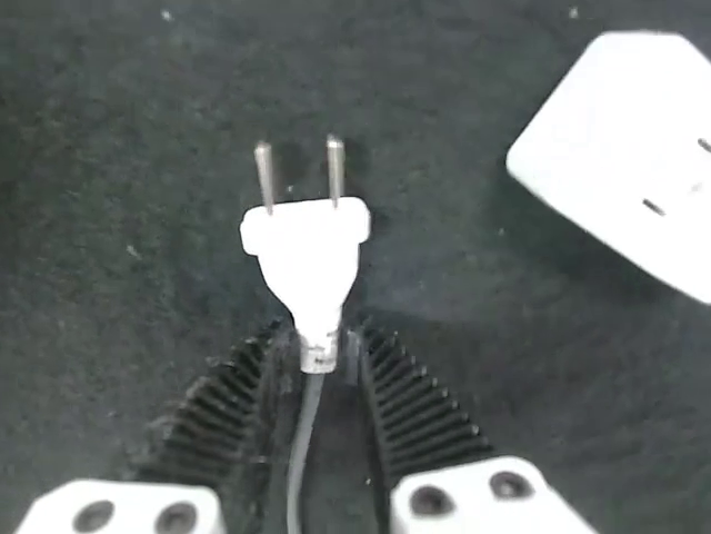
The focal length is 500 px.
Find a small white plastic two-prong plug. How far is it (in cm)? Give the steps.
Pixel: (304, 244)
Endpoints: (242, 240), (358, 262)
Apparent span = sqrt((358 - 242)^2 + (262 - 240)^2) = 118 px
Real span: about 2.4 cm
Distance from the camera = focal length * real span / apparent span = 500 * 2.4 / 118 = 10.2 cm
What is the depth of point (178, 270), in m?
0.111
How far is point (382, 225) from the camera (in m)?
0.105
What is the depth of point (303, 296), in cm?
10.6
